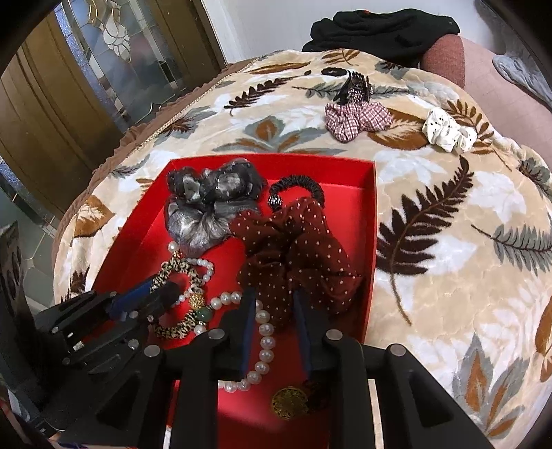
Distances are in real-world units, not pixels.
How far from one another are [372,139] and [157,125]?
45.0 cm

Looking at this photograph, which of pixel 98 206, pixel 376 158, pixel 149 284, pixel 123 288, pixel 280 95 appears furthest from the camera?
pixel 280 95

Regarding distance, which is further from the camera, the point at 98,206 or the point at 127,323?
the point at 98,206

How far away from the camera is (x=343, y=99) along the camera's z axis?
0.259 meters

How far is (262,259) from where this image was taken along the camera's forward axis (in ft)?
0.465

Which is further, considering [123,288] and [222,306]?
[123,288]

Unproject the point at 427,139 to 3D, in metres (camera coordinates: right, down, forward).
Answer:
(0.219, -0.140, 0.214)

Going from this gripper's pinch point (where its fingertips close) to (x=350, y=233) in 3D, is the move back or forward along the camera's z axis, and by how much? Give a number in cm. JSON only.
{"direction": "forward", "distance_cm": 3.6}

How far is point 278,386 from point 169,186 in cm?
19.3

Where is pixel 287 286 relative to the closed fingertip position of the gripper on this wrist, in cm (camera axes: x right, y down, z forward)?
(0.8, -0.7, 0.0)

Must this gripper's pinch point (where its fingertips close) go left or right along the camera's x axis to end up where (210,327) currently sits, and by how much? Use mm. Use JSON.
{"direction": "left", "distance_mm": 48}

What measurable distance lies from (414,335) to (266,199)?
0.173 m

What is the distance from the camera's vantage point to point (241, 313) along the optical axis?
9.2 centimetres

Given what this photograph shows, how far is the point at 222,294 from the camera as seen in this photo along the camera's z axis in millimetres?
155

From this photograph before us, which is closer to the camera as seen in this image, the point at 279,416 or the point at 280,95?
the point at 279,416

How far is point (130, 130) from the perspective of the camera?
0.395 metres

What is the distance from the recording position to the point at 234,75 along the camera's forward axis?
427 millimetres

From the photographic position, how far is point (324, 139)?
0.810ft

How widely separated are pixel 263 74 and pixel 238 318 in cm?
52.1

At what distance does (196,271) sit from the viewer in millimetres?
171

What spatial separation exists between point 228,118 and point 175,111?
0.207 metres

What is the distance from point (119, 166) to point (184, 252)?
31.4cm

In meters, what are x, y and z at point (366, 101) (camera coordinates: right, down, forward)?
(0.149, -0.217, 0.258)

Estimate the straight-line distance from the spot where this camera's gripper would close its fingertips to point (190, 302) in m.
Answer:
0.071

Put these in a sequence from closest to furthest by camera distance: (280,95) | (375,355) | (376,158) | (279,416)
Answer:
1. (375,355)
2. (279,416)
3. (376,158)
4. (280,95)

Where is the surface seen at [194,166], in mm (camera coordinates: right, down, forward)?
(-91, -85, 227)

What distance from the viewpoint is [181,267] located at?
6.83 inches
